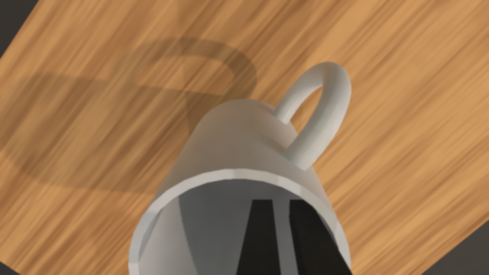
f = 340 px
### For the fingers to point straight at the mug, how much horizontal and vertical travel is needed?
Adjust 1.4 cm left and 2.6 cm up.

### For the fingers to point straight at the surface at (6, 93), how much horizontal and vertical travel is needed?
Adjust 16.0 cm left and 2.5 cm up.

### For the fingers to point straight at the surface at (176, 103), how much horizontal and vertical travel is needed?
Adjust 5.7 cm left and 2.0 cm up.

